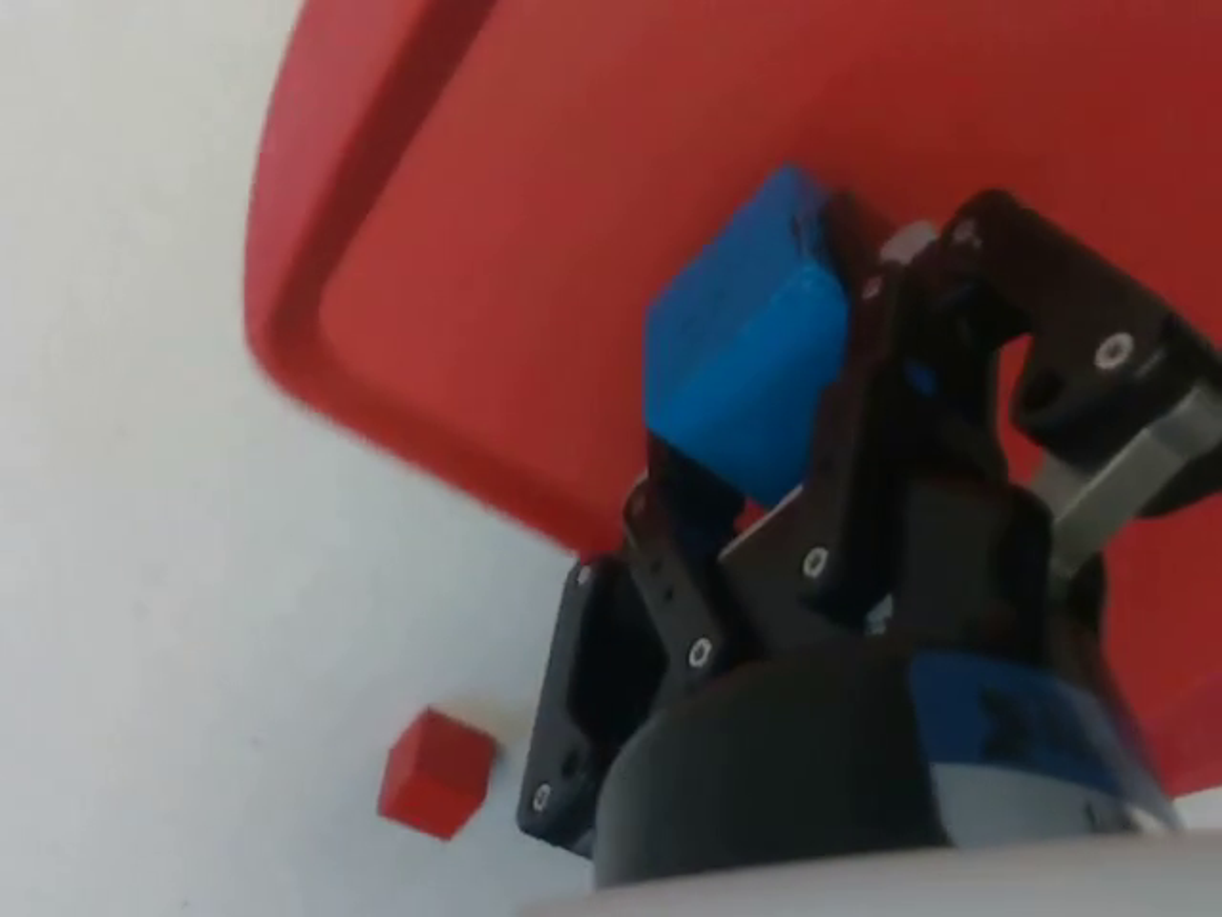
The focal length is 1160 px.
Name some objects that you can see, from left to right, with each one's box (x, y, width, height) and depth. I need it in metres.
1. red tray: [246, 0, 976, 724]; 0.300 m
2. red cube: [378, 709, 118, 132]; 0.402 m

